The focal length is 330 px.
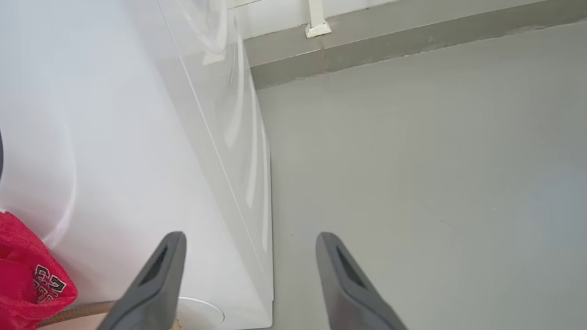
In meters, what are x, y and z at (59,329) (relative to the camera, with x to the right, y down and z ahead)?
(-0.278, 0.194, 0.335)

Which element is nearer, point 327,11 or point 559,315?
point 559,315

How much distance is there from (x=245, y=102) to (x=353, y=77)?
1.695 feet

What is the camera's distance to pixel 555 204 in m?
0.511

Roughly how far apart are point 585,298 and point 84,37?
0.543 meters

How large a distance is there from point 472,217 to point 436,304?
0.162 metres

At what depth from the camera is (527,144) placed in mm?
621

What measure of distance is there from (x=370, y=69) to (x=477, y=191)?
51.8 cm

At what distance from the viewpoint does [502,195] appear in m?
0.542

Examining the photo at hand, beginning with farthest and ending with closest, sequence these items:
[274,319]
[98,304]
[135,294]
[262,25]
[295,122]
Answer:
[262,25] → [295,122] → [274,319] → [98,304] → [135,294]

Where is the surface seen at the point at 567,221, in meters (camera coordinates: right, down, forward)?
(0.366, 0.077, 0.484)

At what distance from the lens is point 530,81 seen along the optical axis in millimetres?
771

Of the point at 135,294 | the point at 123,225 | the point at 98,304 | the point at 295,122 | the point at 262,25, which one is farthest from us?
the point at 262,25

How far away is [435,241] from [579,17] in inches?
32.02

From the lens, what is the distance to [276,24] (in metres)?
1.109

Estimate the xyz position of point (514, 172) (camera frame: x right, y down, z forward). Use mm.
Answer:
(347, 15, 576)

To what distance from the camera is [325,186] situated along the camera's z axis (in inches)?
24.85

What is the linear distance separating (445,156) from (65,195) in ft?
1.956

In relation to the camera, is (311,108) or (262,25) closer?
(311,108)

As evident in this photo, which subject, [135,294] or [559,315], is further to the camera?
[559,315]

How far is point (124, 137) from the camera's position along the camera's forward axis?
8.37 inches

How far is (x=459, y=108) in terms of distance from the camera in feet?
2.456

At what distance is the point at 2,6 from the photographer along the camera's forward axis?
17.5 centimetres
